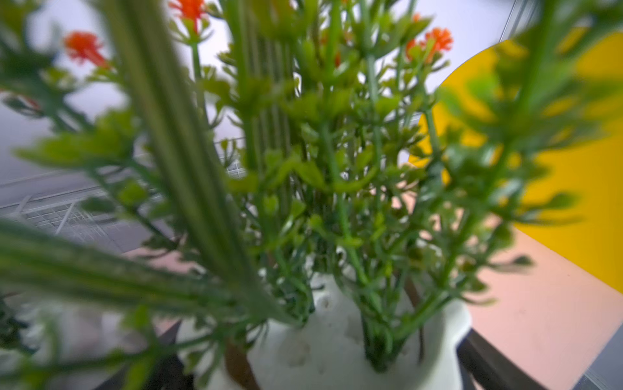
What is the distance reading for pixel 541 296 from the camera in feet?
0.475

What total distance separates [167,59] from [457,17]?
537mm

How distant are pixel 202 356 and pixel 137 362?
0.021m

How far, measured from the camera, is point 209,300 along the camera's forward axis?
6.6 cm

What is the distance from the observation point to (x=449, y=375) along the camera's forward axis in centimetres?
7.0

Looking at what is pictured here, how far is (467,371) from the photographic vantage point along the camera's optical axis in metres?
0.070

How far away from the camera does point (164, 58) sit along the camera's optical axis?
4.0 centimetres

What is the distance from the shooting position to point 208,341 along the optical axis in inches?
2.98

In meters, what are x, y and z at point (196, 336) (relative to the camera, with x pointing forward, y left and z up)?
(0.084, 0.045, -0.052)

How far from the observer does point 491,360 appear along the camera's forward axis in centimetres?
6.2

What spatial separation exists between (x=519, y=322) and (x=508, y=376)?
0.109 m

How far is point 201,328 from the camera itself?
84 mm

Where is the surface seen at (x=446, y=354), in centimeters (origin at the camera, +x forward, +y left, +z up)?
(7.2, -4.3, -5.0)

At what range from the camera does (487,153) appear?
0.054 m

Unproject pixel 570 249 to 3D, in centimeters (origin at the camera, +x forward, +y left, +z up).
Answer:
(16.1, -19.0, -4.0)
